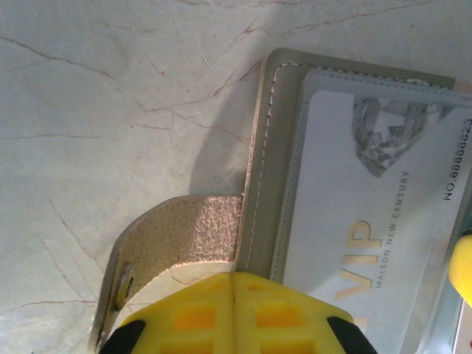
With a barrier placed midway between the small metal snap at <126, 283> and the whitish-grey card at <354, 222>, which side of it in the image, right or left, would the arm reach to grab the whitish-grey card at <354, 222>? right
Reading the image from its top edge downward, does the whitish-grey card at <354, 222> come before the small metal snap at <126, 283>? yes
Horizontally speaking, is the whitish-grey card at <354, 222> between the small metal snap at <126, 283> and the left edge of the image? no
